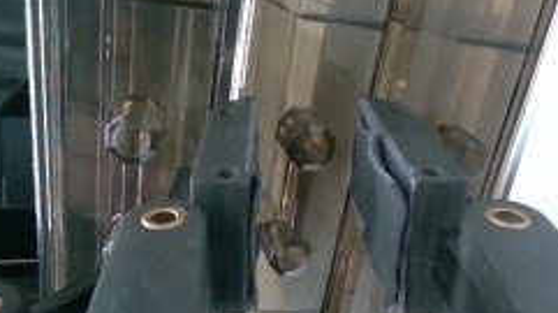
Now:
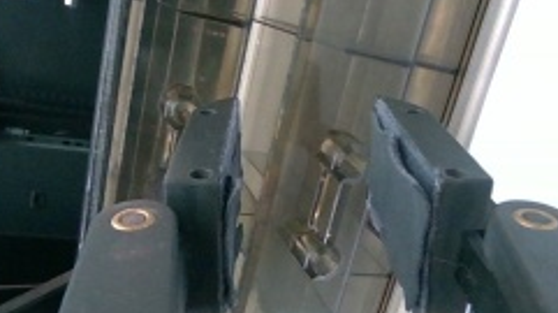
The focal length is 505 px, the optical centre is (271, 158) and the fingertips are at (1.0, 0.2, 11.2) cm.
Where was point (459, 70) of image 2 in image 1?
[532, 43]
